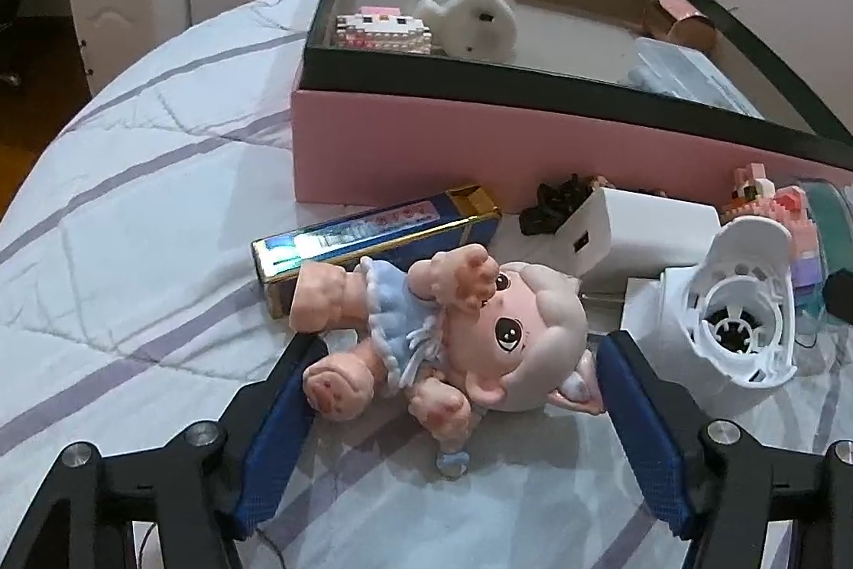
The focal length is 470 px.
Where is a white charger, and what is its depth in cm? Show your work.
Position in the image: (630, 232)
Endpoints: (632, 277), (641, 193)
Apparent size = sqrt((641 - 632)^2 + (277 - 193)^2) = 84 px
True size ≈ 2.6 cm
Distance = focal length * true size / apparent size = 470 * 2.6 / 84 = 14.5 cm
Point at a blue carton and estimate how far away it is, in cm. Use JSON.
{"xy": [378, 240], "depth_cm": 13.4}
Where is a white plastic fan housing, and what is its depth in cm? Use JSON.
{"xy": [737, 317], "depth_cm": 11.7}
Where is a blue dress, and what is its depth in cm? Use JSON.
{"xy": [397, 315], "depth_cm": 9.9}
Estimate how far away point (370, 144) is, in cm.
14.6
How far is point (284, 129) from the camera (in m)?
0.18
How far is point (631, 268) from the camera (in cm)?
13.8
